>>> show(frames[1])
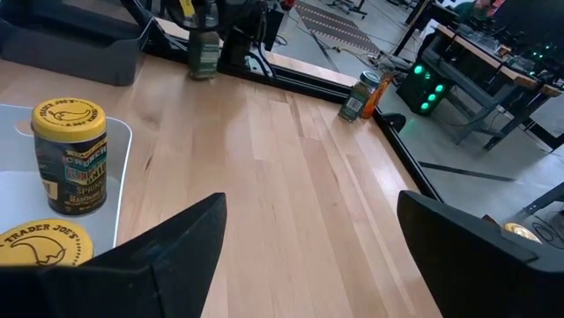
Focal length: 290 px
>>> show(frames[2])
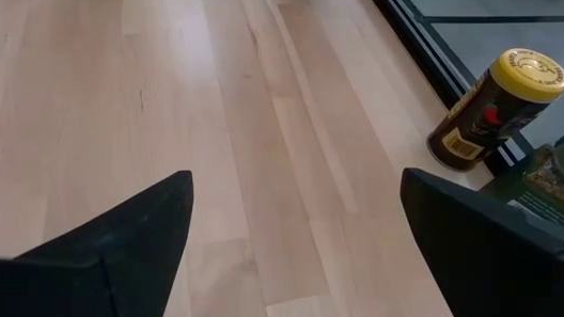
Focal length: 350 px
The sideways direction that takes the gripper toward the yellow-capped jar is right.
